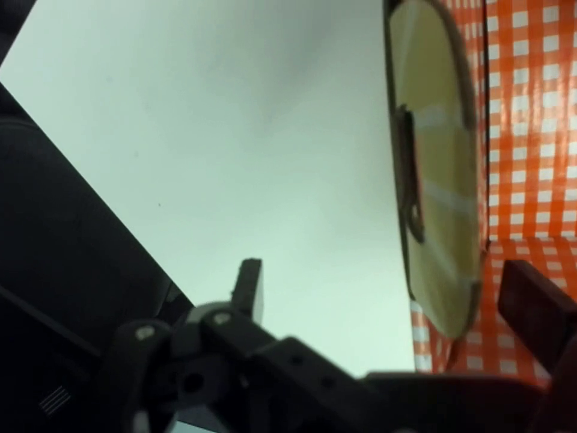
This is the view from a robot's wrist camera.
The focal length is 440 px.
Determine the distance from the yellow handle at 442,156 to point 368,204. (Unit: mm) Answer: approx. 148 mm
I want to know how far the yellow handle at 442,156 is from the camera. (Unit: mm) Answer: approx. 95 mm
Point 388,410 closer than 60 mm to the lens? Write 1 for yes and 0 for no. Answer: 0
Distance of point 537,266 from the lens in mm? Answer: approx. 205 mm
